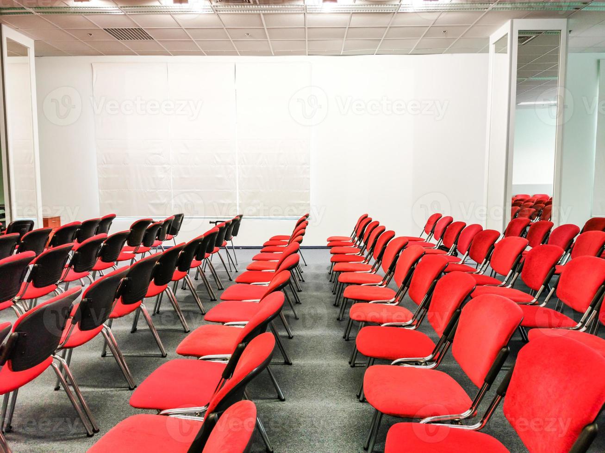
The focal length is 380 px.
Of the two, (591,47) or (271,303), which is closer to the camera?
(271,303)

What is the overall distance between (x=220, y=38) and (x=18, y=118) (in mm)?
4026

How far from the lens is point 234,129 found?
318 inches

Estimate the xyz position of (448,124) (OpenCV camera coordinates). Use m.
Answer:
(3.08, -2.16, 8.00)

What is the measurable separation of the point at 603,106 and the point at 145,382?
10.6 m

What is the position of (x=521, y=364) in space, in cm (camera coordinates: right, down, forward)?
(85, 54, 148)

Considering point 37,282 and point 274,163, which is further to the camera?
point 274,163

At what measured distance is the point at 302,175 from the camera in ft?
26.6

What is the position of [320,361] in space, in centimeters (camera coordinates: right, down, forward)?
(15, 109, 307)

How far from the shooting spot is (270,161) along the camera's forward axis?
26.6 feet

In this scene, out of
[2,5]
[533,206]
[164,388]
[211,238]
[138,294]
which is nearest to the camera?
[164,388]

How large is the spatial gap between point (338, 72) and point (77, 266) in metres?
6.26

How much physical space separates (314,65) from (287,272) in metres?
6.59

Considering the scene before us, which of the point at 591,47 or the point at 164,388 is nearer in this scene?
the point at 164,388

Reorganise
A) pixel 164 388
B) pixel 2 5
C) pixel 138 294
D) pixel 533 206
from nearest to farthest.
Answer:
pixel 164 388
pixel 138 294
pixel 2 5
pixel 533 206

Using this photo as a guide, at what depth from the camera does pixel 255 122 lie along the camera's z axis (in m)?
8.07

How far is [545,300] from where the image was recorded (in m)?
3.00

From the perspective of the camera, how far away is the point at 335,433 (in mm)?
2174

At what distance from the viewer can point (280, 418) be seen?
232 centimetres

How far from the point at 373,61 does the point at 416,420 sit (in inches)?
292

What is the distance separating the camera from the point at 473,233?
4895 mm

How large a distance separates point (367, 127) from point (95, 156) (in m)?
5.93

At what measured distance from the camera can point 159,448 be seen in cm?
140
